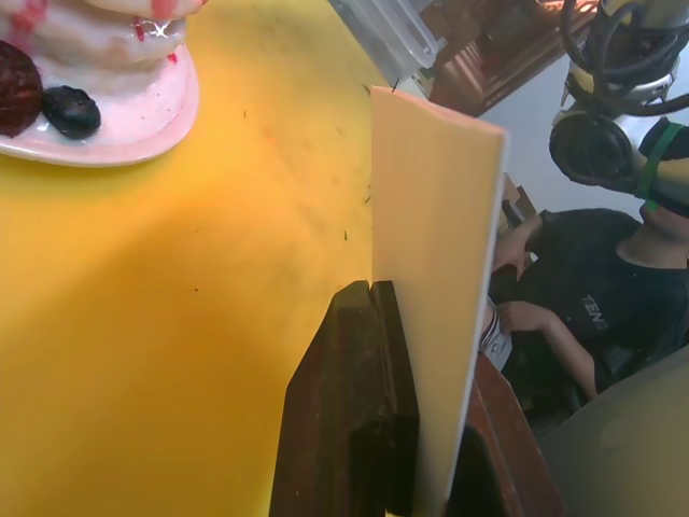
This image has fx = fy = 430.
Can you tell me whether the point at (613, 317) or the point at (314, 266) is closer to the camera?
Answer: The point at (314, 266).
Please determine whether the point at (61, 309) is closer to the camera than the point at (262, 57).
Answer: Yes.
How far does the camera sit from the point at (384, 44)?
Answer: 442 mm.
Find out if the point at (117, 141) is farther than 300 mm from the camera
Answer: No.
